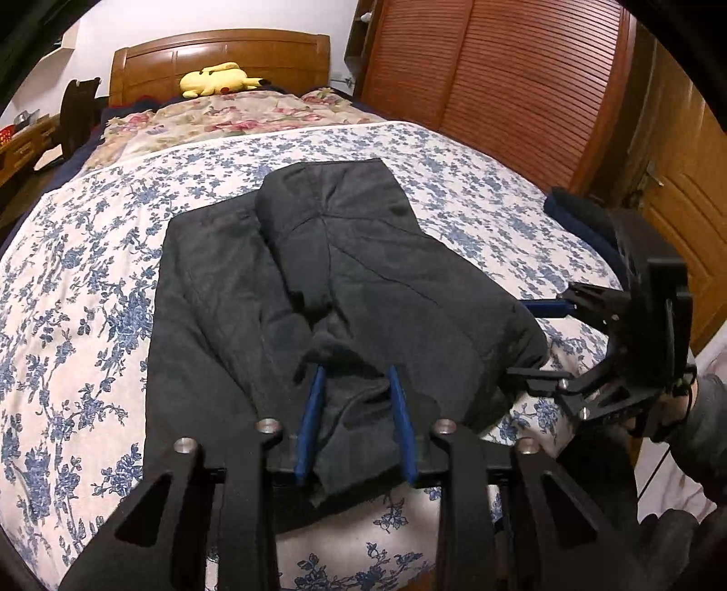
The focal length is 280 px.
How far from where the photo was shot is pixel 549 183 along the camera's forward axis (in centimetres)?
74.3

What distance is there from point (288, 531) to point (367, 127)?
100.1 cm

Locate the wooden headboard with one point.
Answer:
(223, 50)

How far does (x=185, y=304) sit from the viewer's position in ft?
0.61

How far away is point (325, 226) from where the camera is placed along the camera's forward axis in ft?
0.63

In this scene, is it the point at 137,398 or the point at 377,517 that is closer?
the point at 377,517

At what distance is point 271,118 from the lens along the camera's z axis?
88.1cm

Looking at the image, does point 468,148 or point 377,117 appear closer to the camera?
point 468,148

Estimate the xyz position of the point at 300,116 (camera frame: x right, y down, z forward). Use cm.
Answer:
(-22.8, -77.6, 93.1)

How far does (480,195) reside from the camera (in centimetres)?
59.0

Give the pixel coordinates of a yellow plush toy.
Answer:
(218, 80)

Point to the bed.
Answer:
(68, 318)

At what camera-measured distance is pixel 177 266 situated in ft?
0.67

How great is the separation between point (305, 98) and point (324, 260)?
171.3 cm

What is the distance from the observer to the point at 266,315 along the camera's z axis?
0.576ft

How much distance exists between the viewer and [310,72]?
135.4cm

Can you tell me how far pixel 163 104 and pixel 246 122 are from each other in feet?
2.58

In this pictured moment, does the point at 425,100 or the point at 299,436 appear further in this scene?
the point at 425,100

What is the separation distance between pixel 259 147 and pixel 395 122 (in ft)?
1.75

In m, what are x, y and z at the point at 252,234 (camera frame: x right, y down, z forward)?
(-0.090, -0.064, 0.227)

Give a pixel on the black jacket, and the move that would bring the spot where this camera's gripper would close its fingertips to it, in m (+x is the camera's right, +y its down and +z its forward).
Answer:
(346, 273), offset (-0.006, -0.055, 0.039)
